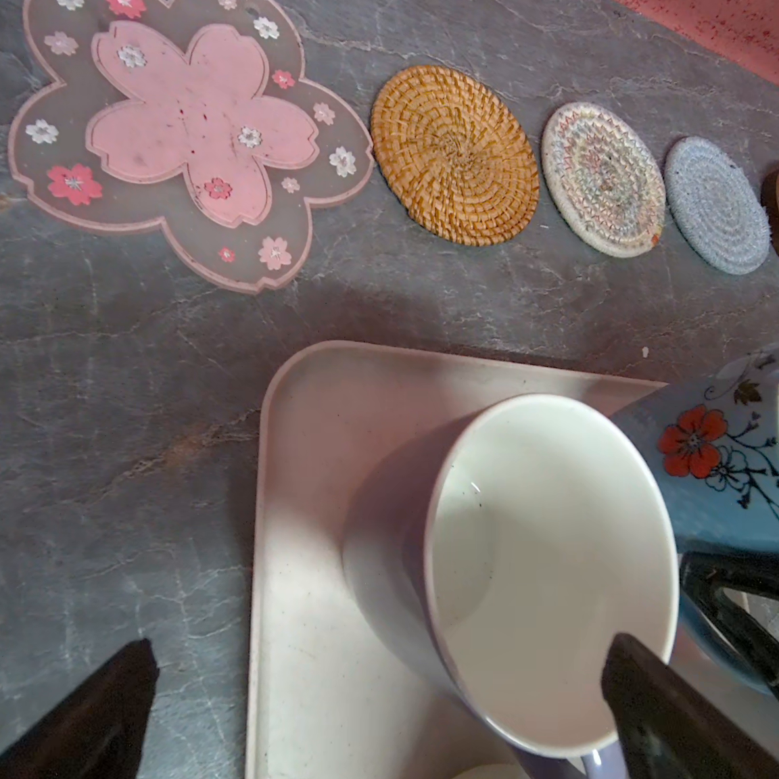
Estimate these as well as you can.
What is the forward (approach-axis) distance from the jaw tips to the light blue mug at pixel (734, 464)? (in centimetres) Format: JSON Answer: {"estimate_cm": 7.4}
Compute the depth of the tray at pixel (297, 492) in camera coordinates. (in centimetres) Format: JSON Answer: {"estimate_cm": 18.7}
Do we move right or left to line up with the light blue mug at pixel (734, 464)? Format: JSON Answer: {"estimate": "right"}
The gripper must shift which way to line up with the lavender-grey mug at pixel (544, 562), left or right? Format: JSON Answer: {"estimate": "right"}
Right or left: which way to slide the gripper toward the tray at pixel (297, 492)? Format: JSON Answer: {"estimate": "left"}
